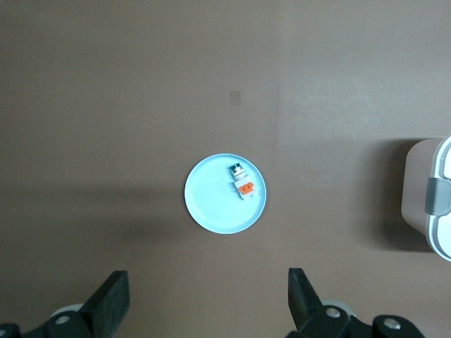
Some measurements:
**Question:** What depth would a depth sensor at the camera report for the white lidded box @ (435, 200)? A rough figure will do. Spell it out.
**Answer:** forty-seven centimetres

**Question:** What depth would a depth sensor at the camera report for the light blue plate @ (211, 200)? A rough figure will do. Spell it out.
**Answer:** sixty-three centimetres

**Question:** What's the light blue plate @ (211, 200)'s width? A rough figure will do. Spell it out.
**Answer:** nineteen centimetres

**Question:** Based on this photo, what's the distance between the white lidded box @ (435, 200) and the light blue plate @ (211, 200)? A rough figure will do. Spell it out.
**Answer:** forty-three centimetres

